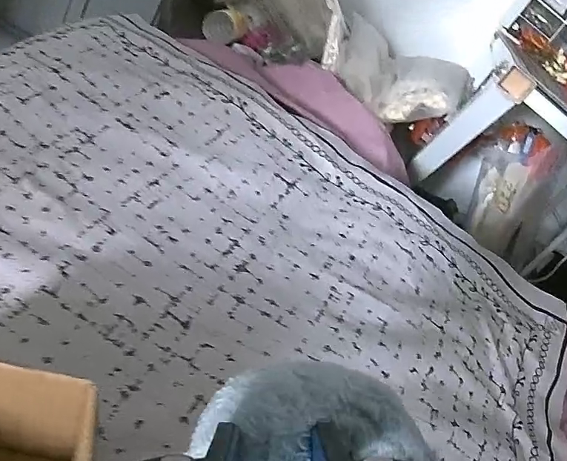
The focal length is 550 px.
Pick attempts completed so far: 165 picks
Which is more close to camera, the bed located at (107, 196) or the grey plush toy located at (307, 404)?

It looks like the grey plush toy is nearer.

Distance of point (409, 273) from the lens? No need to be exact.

Its depth is about 58 centimetres.

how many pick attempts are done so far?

165 picks

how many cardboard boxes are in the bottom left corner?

just one

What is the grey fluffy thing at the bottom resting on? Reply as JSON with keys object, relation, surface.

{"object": "grey fluffy thing", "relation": "on", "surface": "patterned sheet"}

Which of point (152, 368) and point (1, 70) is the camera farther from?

That would be point (1, 70).

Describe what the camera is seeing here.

A bed with a white and black patterned sheet, a grey fluffy object and part of a cardboard box at the near edge, and plastic bags and shelving at the far side.

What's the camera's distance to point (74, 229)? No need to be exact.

It's roughly 42 centimetres from the lens.

